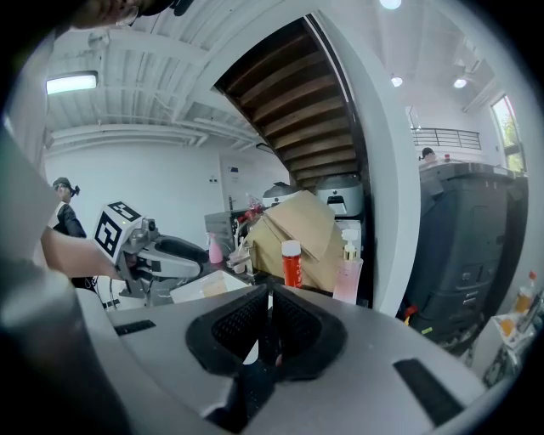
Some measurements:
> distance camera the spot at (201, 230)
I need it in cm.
About 239.5 cm from the camera.
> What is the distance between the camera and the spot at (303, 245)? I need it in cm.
About 42.2 cm from the camera.
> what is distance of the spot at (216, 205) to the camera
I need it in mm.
About 2643 mm from the camera.
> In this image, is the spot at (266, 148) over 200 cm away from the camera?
Yes
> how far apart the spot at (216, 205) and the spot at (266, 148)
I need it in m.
Best guess: 1.848 m.
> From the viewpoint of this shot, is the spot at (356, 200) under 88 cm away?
No
